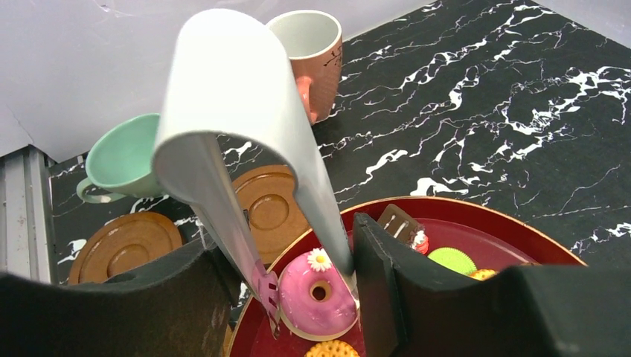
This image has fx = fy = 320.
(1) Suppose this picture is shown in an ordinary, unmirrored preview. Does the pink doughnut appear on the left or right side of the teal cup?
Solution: right
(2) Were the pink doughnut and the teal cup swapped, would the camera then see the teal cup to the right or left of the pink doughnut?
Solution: right
